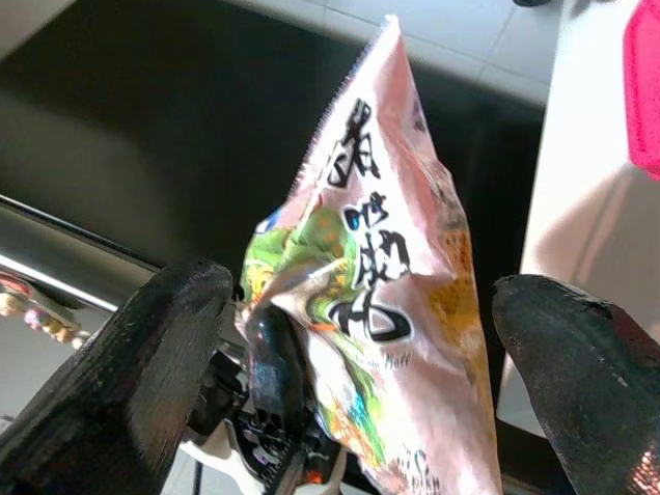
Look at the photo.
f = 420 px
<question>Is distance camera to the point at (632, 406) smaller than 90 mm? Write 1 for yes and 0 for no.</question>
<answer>1</answer>
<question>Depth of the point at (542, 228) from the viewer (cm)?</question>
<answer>Roughly 33.5 cm from the viewpoint.</answer>
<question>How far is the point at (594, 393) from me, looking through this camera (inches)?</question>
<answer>Maybe 2.7 in.</answer>
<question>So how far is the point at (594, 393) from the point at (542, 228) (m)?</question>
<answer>Around 0.297 m, point to point.</answer>
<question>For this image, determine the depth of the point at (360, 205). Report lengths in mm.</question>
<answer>Approximately 128 mm.</answer>
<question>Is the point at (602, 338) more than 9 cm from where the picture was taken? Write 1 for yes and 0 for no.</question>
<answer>0</answer>
